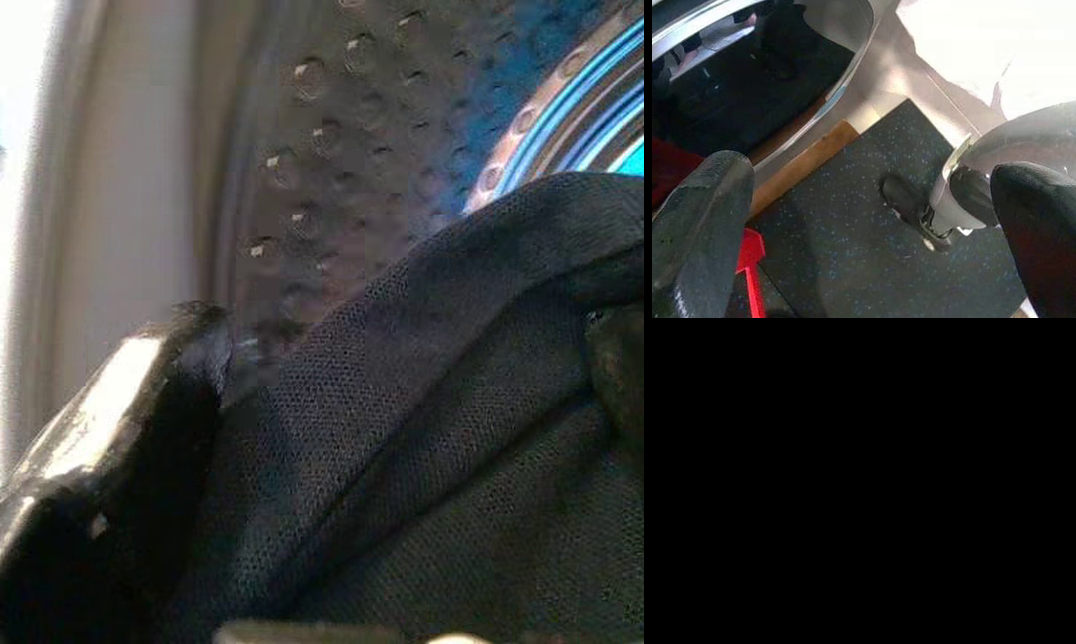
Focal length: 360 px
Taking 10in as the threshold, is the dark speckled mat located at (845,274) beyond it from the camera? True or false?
true
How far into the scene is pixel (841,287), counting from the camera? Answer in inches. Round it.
27in
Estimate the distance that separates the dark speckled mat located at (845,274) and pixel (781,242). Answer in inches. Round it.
5in
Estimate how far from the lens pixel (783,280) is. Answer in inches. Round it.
27in
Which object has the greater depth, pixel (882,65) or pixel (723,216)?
pixel (882,65)
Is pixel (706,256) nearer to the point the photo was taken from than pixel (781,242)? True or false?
true
